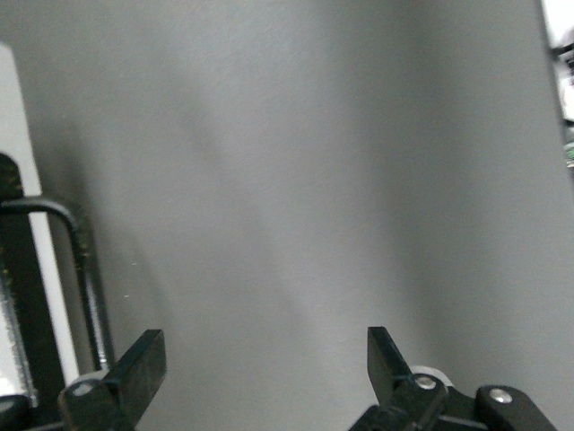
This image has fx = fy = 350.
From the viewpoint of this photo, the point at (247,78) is thirty-one centimetres away.
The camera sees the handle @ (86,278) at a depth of seventeen centimetres.
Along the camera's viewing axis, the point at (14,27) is twenty-seven centimetres out.
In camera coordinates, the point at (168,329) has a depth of thirty-four centimetres.
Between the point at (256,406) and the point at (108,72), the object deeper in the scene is the point at (256,406).
